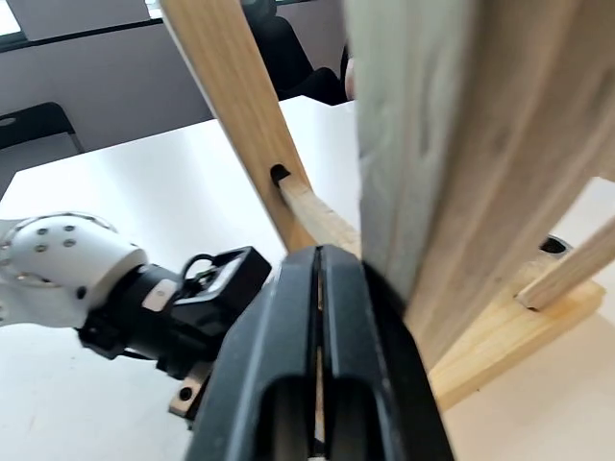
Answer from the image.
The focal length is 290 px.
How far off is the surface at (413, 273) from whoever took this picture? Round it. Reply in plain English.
Maybe 0.07 metres.
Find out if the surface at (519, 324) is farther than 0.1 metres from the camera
Yes
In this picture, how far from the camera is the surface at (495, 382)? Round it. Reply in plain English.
Close to 0.19 metres.
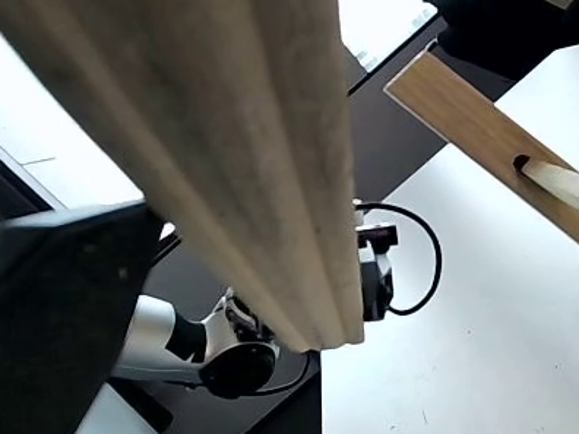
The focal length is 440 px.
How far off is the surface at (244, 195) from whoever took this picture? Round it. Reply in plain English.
Maybe 0.07 metres.
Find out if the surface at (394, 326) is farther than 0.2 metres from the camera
Yes
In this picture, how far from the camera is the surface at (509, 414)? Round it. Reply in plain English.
Close to 0.29 metres.
